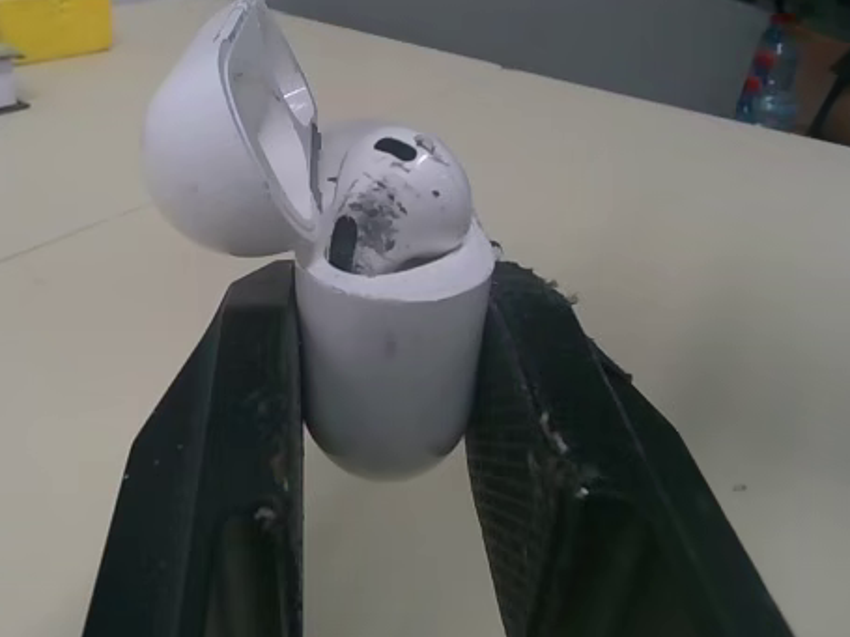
**Let's figure out how wide the earbud at (402,193) is.**
Best guess: 0.5 inches.

